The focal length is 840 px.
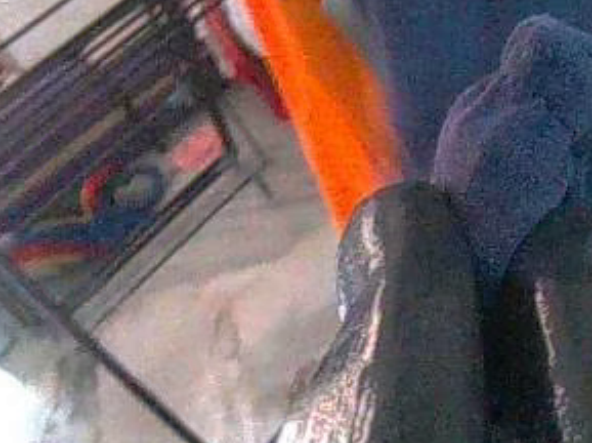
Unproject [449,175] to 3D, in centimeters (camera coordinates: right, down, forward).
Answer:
(1.6, -0.5, 8.8)

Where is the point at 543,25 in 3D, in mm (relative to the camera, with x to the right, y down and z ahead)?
(27, -21, 88)

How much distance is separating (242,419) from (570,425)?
1.267 meters

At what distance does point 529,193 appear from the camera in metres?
0.081

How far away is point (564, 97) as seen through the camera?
8.5cm

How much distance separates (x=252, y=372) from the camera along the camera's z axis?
1360mm

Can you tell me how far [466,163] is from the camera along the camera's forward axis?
0.086 meters

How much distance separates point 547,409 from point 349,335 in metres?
0.018

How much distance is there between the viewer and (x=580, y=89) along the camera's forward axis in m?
0.085

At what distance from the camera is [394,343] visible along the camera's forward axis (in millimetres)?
66

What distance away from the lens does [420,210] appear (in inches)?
3.18

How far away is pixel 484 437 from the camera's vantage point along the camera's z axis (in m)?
0.061

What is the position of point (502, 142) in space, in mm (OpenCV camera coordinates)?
(21, -8, 84)

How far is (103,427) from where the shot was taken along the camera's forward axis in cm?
146.8
